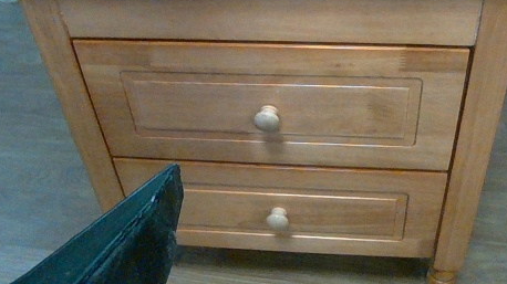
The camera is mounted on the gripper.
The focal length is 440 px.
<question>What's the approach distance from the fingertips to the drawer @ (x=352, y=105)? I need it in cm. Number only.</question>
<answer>28.3</answer>
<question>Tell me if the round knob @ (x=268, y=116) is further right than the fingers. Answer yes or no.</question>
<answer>no</answer>
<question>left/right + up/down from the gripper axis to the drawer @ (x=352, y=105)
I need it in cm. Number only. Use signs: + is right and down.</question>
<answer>[2.3, 16.9]</answer>
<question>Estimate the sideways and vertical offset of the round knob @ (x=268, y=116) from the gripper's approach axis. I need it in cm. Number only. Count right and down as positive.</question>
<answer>[-5.8, 17.4]</answer>
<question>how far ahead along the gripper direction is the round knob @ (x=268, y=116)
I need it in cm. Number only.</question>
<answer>27.1</answer>
